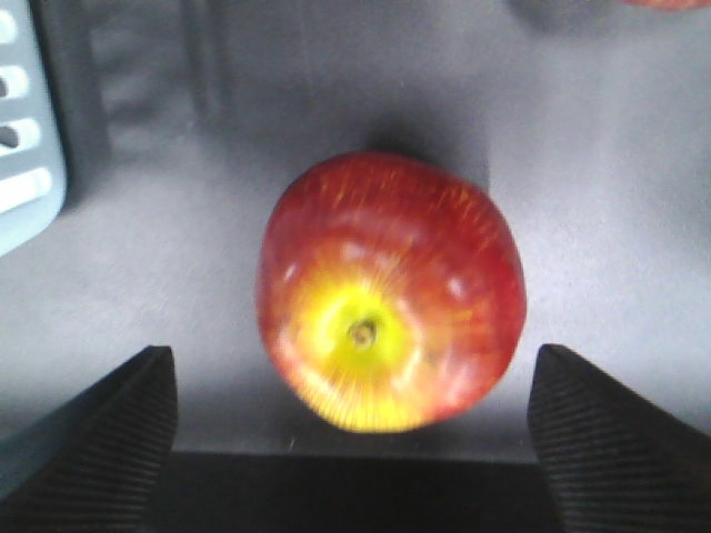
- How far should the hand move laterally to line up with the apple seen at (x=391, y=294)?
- 7mm right.
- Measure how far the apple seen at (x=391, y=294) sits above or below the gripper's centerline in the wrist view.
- 16mm up.
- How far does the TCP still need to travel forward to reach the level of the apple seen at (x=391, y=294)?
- Approx. 14mm.
